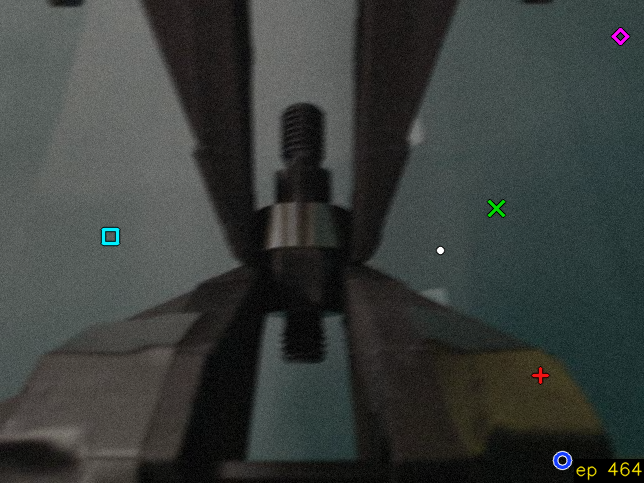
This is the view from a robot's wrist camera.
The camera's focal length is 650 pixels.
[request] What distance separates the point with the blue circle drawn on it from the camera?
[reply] approximately 6.2 cm
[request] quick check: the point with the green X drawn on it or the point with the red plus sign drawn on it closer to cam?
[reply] the point with the red plus sign drawn on it
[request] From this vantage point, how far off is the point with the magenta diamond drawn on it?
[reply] approximately 29.1 cm
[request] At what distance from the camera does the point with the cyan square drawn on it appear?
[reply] approximately 27.6 cm
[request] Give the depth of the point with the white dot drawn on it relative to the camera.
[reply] approximately 25.2 cm
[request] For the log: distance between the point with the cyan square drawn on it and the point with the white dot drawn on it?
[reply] approximately 13.7 cm
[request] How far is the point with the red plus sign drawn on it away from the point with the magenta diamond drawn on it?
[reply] approximately 26.8 cm
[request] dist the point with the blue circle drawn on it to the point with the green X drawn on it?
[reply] approximately 20.5 cm
